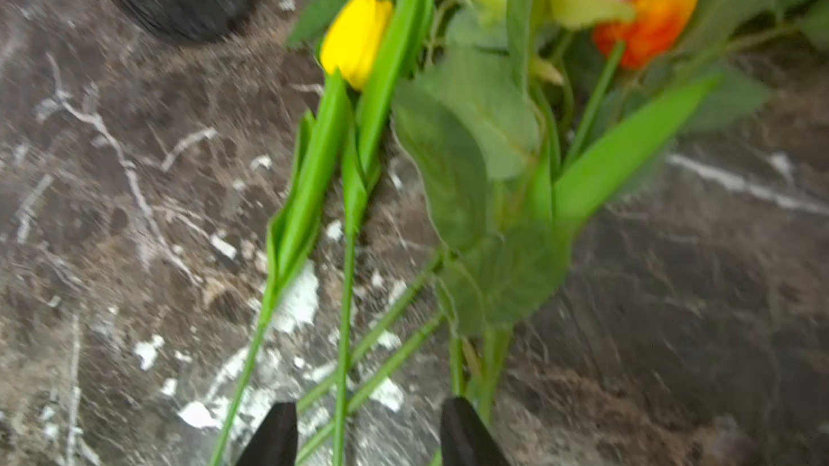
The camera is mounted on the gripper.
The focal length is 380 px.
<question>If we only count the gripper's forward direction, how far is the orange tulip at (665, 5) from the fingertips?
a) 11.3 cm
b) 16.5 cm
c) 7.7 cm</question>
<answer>a</answer>
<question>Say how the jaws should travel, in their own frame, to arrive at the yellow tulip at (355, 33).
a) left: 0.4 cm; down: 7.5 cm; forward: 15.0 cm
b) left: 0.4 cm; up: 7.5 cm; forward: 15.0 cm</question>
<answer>b</answer>
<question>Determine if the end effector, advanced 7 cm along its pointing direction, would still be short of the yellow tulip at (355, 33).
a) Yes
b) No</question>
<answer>a</answer>
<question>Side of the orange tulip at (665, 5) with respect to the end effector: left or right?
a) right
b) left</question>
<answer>a</answer>
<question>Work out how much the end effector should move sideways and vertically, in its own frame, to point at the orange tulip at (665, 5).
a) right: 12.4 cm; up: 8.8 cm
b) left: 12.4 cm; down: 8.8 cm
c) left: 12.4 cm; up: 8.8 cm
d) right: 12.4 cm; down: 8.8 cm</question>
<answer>a</answer>
